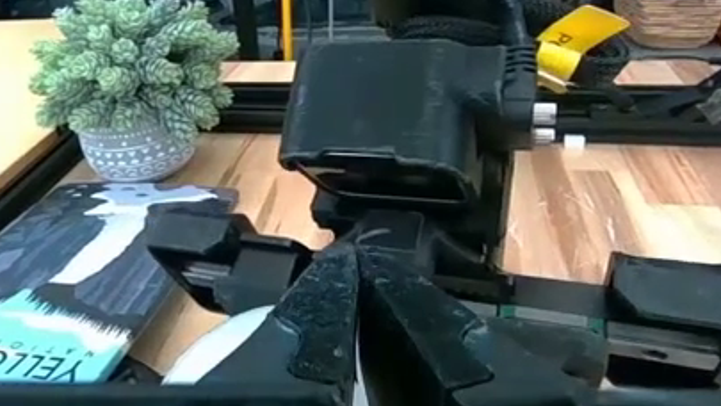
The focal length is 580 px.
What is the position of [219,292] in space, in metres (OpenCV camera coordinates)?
(-0.047, 0.030, 0.188)

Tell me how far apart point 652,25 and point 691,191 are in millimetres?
2437

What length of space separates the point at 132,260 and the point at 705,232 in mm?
353

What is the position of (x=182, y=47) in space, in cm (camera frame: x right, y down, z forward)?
(-12.7, -11.1, 39.5)

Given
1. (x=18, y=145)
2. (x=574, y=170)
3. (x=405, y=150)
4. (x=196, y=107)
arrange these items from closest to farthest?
(x=405, y=150) → (x=196, y=107) → (x=574, y=170) → (x=18, y=145)

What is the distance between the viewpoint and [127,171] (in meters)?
0.420

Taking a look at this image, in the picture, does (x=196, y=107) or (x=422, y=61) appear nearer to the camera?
(x=422, y=61)

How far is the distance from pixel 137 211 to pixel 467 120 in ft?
0.990

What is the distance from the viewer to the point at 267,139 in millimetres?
503

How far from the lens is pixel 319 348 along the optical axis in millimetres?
67

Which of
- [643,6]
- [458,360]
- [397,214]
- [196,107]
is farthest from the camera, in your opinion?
[643,6]

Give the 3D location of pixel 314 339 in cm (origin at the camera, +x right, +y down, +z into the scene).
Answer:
(-0.6, 1.6, 6.9)

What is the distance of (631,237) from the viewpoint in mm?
382

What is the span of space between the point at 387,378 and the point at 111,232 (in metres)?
0.330

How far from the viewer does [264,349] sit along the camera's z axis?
0.065 meters

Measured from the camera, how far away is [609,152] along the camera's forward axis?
1.542 feet

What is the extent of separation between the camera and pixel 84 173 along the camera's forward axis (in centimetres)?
46.2

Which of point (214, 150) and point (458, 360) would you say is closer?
point (458, 360)

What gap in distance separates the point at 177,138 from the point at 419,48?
30.6cm

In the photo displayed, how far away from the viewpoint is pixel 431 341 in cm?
7.0

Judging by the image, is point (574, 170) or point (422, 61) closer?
point (422, 61)

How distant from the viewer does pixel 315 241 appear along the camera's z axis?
0.382 m

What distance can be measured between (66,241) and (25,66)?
18.64 inches
